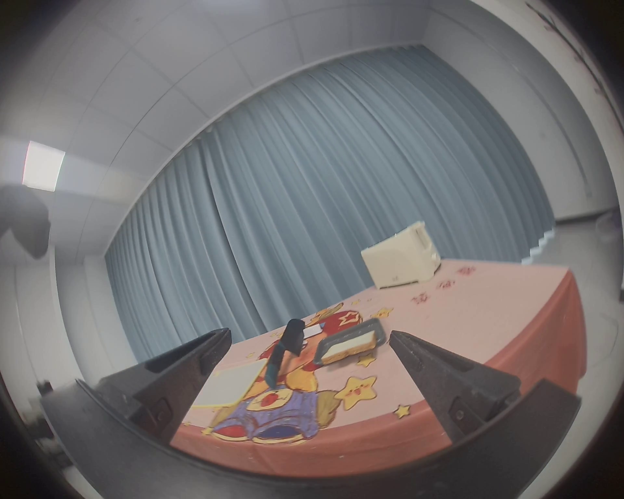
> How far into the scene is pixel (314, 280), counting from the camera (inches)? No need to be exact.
47 inches
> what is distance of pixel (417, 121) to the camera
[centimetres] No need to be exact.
109 centimetres
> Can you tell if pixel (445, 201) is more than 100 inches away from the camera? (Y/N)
N
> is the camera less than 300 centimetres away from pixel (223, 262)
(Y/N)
Y
